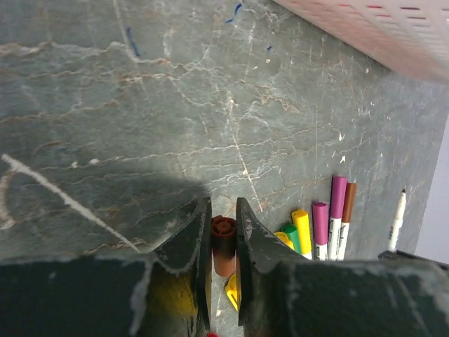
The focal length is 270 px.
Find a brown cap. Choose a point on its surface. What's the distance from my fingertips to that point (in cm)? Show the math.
Where the fingertips would meet: at (224, 203), depth ≈ 14.9 cm
Brown cap: at (351, 187), depth ≈ 26.8 cm
Forward = object depth - fingertip depth = 26.8 - 14.9 = 11.9 cm
Right of the fingertips ≈ 12.3 cm
Down from the fingertips ≈ 0.0 cm
Distance = sqrt(forward^2 + right^2 + down^2) = sqrt(11.9^2 + 12.3^2 + 0.0^2) = 17.1 cm
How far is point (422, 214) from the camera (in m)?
0.616
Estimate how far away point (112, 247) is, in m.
0.119
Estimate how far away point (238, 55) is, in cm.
14.7
